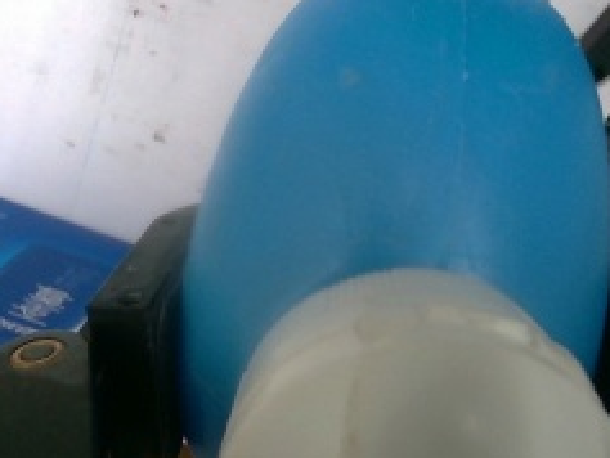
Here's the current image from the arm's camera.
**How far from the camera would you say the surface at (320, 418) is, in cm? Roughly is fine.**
Approximately 5 cm

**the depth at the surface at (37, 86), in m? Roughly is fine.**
Approximately 0.35 m

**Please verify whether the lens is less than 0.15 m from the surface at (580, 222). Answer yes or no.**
Yes

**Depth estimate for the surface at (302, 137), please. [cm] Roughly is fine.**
Approximately 7 cm

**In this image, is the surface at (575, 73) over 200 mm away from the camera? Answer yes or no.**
No

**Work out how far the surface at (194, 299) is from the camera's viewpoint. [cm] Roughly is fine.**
Approximately 8 cm

